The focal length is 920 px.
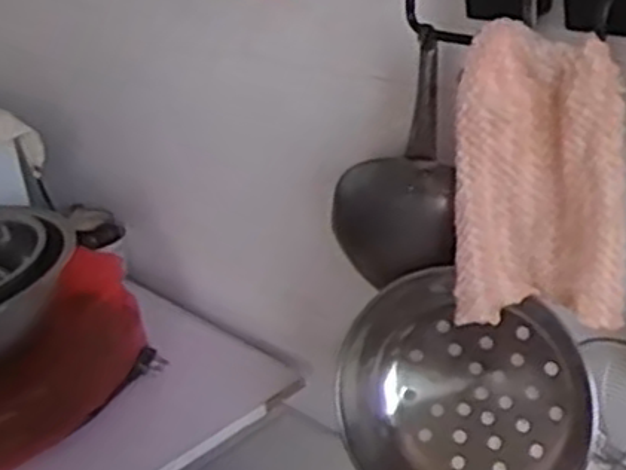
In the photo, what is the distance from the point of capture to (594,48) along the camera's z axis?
0.622 meters

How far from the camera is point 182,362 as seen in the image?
1.184 m

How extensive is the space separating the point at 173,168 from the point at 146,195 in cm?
6.3

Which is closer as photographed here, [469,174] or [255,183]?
[469,174]

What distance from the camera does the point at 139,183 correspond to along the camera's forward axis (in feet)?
4.482

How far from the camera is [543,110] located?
0.670 m

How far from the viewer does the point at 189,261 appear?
4.525 ft

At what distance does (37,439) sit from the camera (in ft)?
3.261

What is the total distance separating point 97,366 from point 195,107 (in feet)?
1.377

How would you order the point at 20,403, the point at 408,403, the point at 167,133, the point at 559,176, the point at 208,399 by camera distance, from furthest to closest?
the point at 167,133, the point at 208,399, the point at 20,403, the point at 408,403, the point at 559,176

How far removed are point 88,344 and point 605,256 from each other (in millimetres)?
626

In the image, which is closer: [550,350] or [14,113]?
[550,350]

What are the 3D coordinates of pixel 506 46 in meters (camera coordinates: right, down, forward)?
(0.136, -0.133, 0.665)

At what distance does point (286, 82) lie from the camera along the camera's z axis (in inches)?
49.55

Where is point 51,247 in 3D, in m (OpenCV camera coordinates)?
(-0.297, 0.014, 1.030)

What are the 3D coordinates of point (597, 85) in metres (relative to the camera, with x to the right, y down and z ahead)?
(0.188, -0.099, 0.626)

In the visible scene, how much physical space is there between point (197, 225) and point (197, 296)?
0.354 ft

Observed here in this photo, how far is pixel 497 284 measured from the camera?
73.0cm

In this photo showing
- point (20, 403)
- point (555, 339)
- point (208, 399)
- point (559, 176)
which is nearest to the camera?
point (559, 176)

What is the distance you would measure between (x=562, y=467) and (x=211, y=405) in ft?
1.790

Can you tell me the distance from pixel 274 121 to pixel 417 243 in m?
0.516

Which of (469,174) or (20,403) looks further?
(20,403)

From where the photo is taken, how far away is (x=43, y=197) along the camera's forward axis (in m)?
1.304
